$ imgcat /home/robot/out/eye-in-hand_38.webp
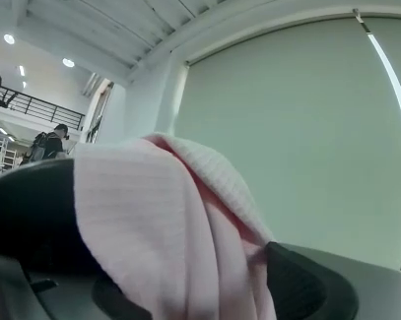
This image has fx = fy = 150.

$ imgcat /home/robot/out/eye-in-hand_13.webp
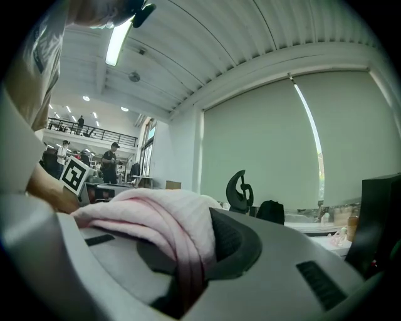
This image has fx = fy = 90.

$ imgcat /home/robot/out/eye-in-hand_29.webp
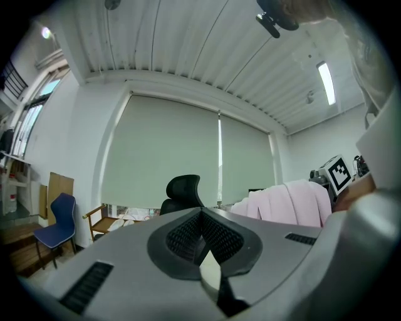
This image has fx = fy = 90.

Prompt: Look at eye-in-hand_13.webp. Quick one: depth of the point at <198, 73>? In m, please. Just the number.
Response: 1.42

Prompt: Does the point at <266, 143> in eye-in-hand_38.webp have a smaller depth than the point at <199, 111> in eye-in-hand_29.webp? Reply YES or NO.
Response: YES.

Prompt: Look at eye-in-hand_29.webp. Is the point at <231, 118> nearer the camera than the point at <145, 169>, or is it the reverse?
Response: point at <145, 169>

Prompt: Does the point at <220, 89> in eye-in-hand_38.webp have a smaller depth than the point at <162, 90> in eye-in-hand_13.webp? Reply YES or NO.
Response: YES.

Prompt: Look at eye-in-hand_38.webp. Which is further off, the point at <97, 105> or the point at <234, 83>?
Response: point at <97, 105>

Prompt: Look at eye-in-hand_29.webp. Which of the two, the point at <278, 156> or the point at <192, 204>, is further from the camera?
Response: point at <278, 156>

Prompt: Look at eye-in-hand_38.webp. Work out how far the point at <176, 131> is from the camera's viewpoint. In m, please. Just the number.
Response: 1.49

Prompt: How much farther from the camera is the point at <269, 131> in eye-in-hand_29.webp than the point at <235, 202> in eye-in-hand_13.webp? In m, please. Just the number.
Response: 2.09

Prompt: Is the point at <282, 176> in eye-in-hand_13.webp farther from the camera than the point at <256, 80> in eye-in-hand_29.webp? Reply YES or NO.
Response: NO.

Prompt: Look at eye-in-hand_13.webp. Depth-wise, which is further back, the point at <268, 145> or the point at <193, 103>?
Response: point at <193, 103>

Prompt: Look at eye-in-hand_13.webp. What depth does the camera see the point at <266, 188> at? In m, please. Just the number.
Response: 1.03

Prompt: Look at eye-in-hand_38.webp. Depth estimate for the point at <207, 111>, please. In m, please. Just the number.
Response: 1.28

